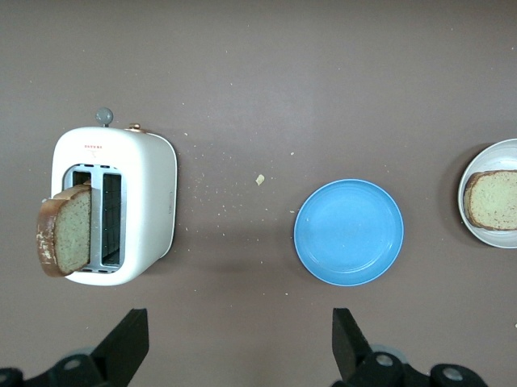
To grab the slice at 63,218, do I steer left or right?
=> Left.
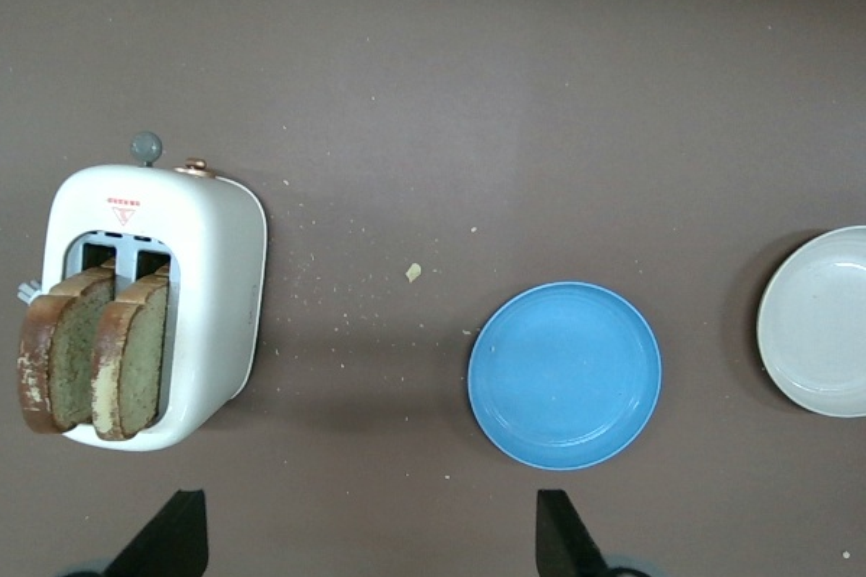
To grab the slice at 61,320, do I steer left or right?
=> Left.
